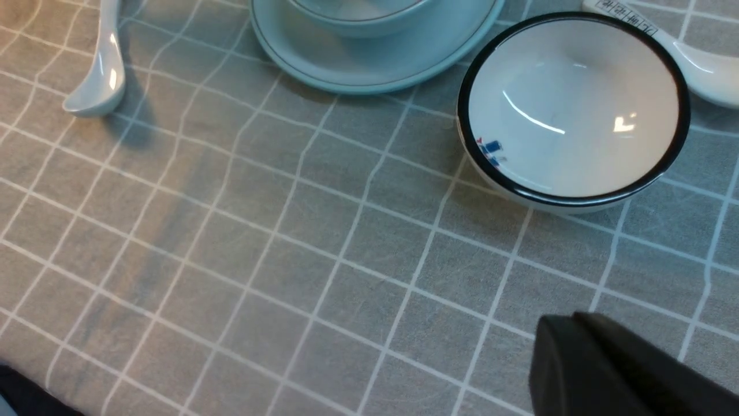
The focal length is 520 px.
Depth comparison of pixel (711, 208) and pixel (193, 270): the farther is pixel (193, 270).
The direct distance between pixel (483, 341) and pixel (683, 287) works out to 111 mm.
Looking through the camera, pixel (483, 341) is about 296 mm away.
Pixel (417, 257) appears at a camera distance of 318 mm.
